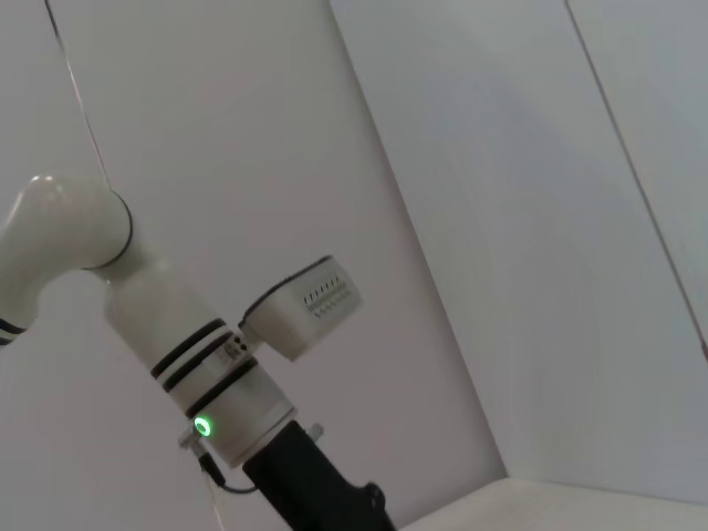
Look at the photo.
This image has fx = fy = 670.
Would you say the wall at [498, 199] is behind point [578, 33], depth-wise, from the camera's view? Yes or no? yes
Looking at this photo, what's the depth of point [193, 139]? 92.9 cm
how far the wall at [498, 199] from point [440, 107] 14.8 cm
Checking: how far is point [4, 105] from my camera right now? 84.3 cm
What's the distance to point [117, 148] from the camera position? 88.9 cm
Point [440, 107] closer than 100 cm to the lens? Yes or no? yes
